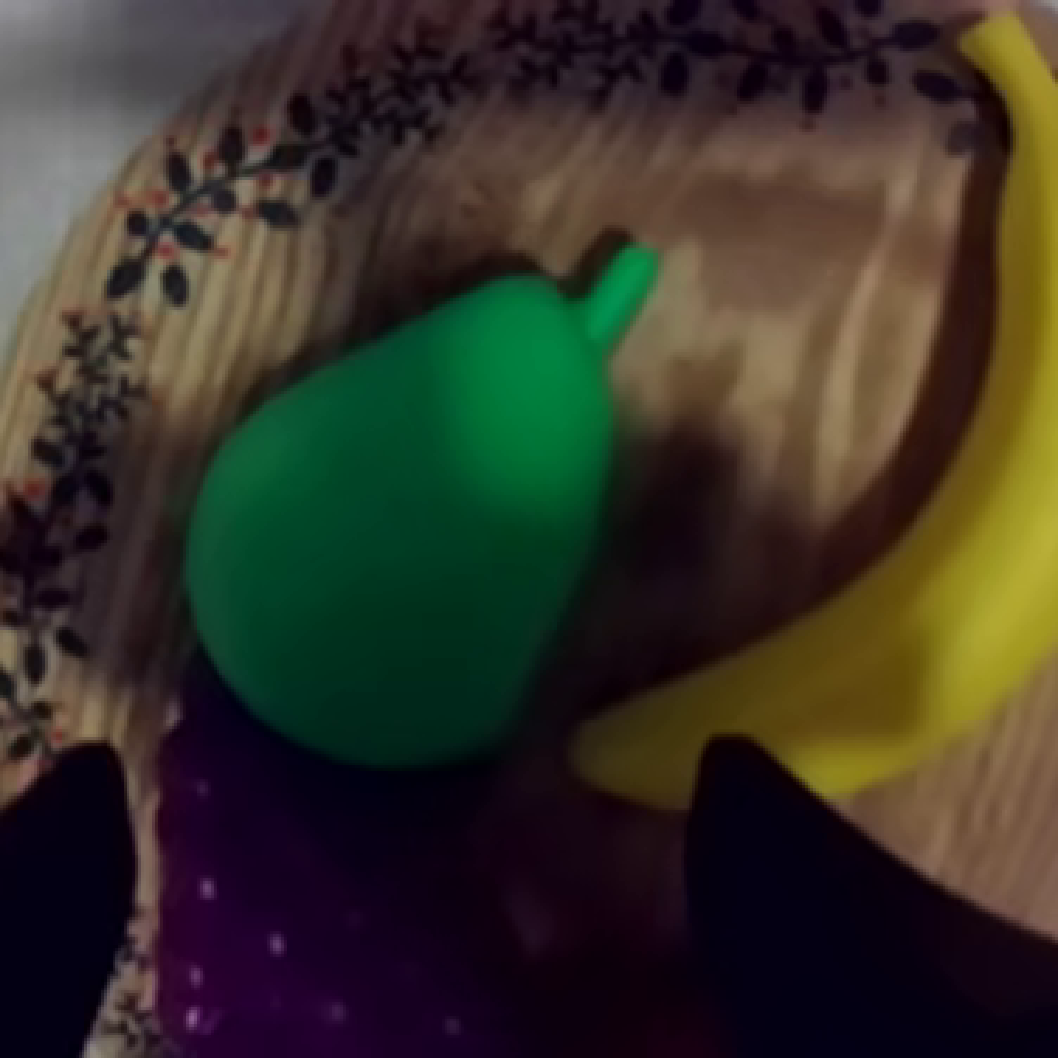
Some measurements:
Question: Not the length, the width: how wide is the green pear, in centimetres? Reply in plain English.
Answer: Around 5.9 centimetres, I'd say.

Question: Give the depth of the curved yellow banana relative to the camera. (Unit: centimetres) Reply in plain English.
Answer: I'd estimate 15.3 centimetres.

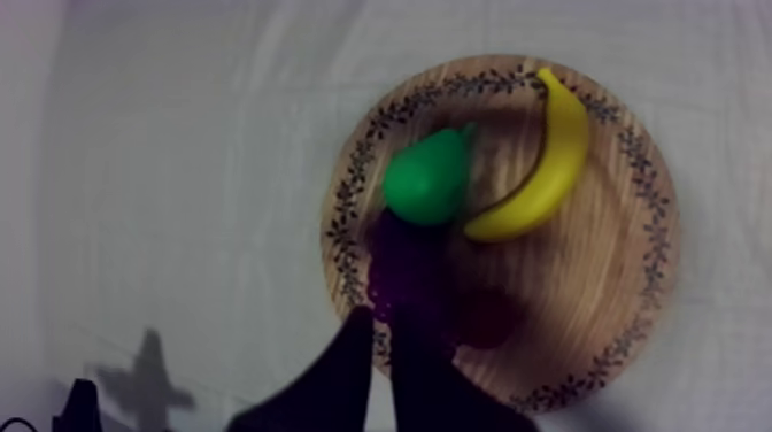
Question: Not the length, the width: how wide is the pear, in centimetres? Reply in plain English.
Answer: Around 6.5 centimetres, I'd say.

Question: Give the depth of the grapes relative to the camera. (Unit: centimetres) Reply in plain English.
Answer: I'd estimate 33.8 centimetres.

